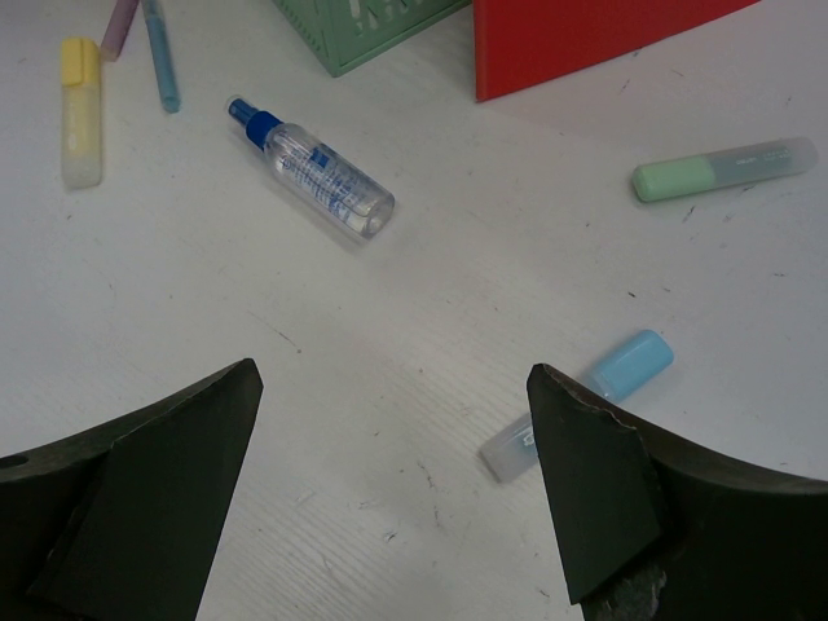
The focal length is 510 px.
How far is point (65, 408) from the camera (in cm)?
29.4
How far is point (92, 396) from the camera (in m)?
0.295
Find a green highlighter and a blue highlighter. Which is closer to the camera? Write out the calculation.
Green highlighter: at (780, 158), depth ≈ 31.6 cm
Blue highlighter: at (642, 356), depth ≈ 27.6 cm
Depths: 27.6 < 31.6
Closer: blue highlighter
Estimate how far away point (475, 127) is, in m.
0.342
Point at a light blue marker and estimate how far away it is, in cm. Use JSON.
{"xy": [162, 58], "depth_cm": 36.0}
